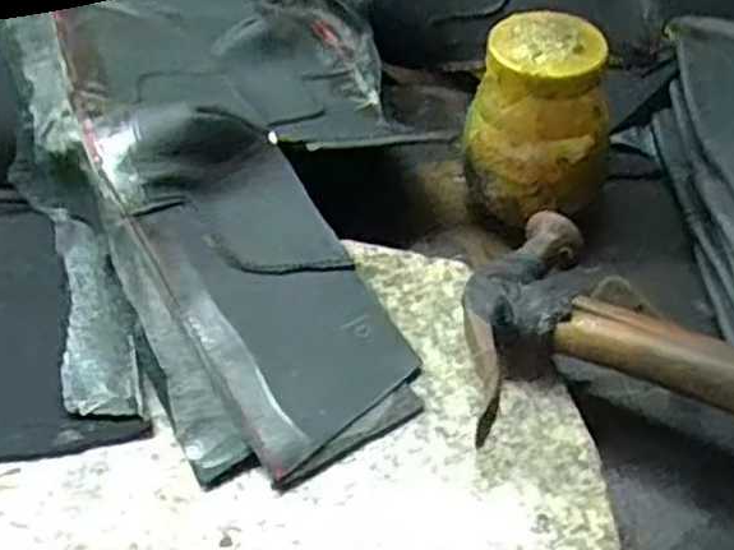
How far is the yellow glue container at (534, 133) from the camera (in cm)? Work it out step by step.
Opposite edges: (520, 12), (520, 229)
Real size: about 10.5 cm
Size in the image = 229 - 12 = 217 px
Focal length: about 890 px
Depth = focal length * real size / size in the image = 890 * 10.5 / 217 = 43.1 cm
